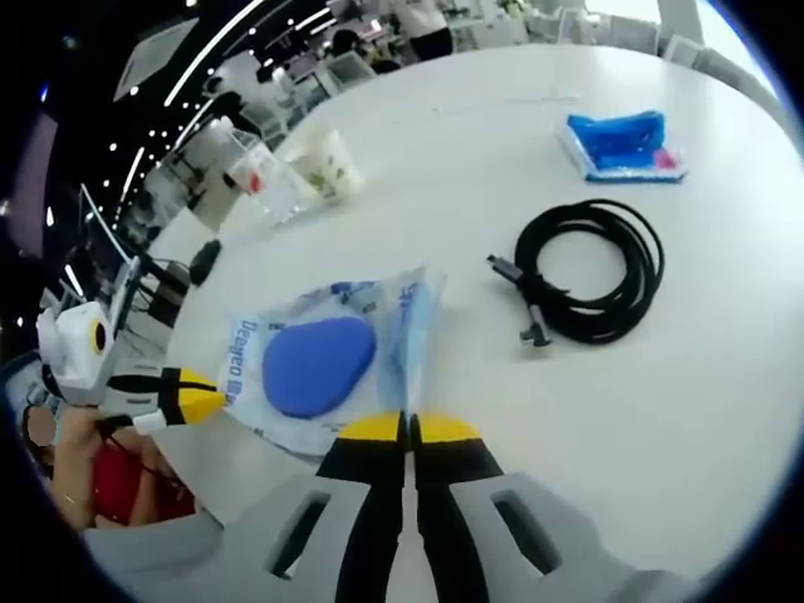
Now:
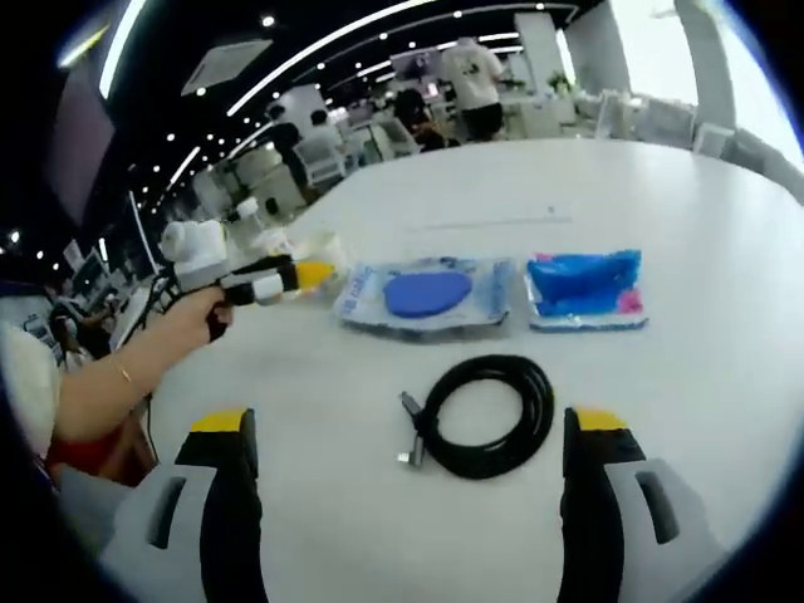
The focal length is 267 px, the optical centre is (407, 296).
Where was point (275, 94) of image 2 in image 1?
[210, 71]
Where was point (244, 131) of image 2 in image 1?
[185, 117]
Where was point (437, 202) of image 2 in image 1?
[425, 101]
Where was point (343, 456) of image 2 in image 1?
[429, 372]
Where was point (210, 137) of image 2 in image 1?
[152, 133]
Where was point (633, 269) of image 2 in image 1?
[660, 130]
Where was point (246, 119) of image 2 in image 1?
[185, 104]
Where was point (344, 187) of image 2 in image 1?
[309, 121]
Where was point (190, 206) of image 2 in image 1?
[148, 208]
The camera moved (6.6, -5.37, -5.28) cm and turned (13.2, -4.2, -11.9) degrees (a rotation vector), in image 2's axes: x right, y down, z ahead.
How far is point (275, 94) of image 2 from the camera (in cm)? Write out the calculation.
Match in image 1: (210, 71)
Lens distortion: too large to triangulate
Depth by eye ≈ 336.2 cm
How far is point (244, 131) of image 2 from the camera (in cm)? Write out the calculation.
Match in image 1: (185, 117)
Lens distortion: too large to triangulate
Depth by eye ≈ 356.6 cm
